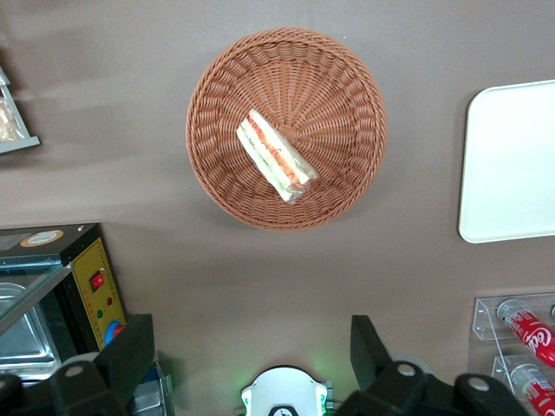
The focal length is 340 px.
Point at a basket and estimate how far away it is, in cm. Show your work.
Pixel: (218, 86)
Opposite edges: (286, 28), (286, 230)
Size in the image = 230 - 28 = 202 px
Real size ≈ 29.1 cm
Depth = focal length * real size / size in the image = 340 * 29.1 / 202 = 49.0 cm
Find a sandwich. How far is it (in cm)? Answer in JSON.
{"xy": [275, 154], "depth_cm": 46.4}
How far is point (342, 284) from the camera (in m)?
0.649
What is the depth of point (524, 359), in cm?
63.4
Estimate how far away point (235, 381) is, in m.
0.744
